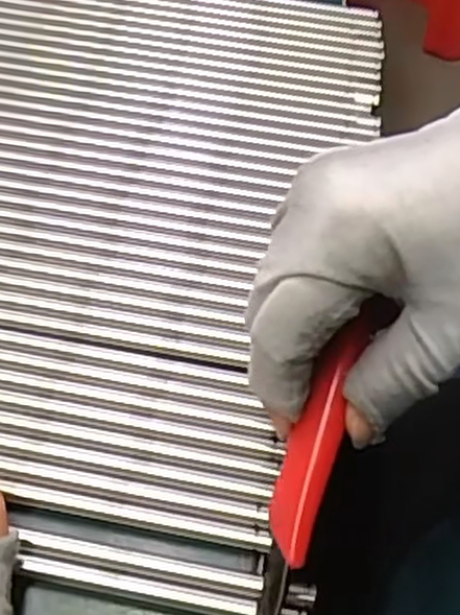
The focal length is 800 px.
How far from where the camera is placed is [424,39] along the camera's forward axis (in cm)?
144.3

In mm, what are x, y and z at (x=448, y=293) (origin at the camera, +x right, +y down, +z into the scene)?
(63, -4, 227)

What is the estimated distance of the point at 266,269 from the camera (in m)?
0.245

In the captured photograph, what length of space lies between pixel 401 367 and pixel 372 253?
37mm

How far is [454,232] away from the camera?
8.78 inches

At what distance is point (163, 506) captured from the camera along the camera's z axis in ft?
1.205

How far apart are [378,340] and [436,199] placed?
0.150 ft

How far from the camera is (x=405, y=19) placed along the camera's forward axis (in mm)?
1402

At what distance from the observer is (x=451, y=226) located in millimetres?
223

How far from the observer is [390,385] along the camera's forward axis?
23.8 cm

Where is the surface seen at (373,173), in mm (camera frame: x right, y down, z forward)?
(42, -39, 232)

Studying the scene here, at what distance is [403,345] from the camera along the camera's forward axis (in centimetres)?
23.5

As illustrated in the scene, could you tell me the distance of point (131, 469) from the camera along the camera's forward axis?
0.376m

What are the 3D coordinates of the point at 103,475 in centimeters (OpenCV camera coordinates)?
(-5.9, 7.9, 37.5)
